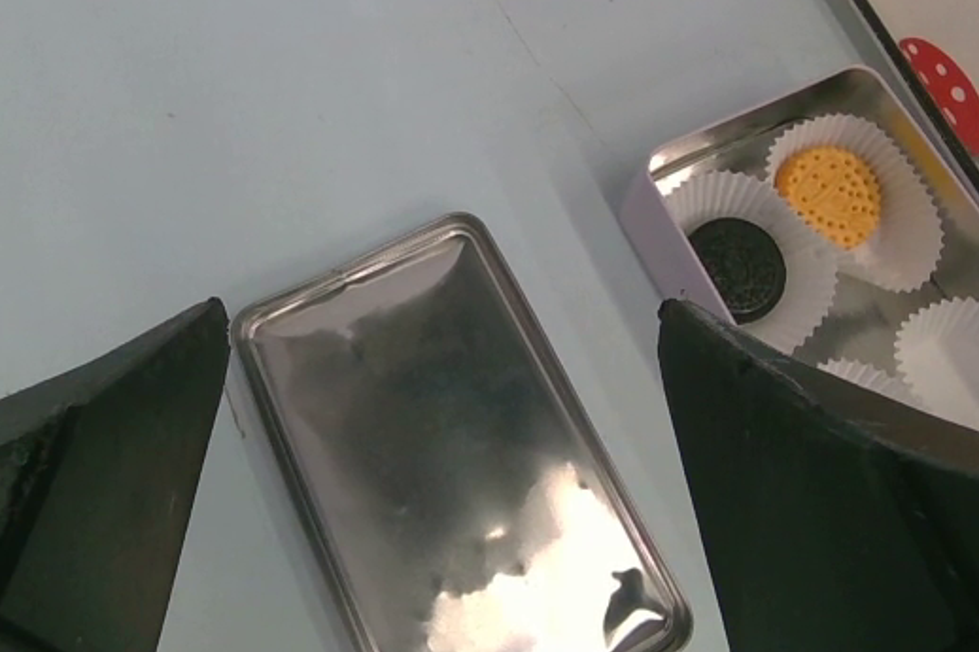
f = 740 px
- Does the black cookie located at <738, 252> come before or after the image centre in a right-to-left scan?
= before
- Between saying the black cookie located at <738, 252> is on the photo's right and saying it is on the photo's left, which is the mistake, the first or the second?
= the second
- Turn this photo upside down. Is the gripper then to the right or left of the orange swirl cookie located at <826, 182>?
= right
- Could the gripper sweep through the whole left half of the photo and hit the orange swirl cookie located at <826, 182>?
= no
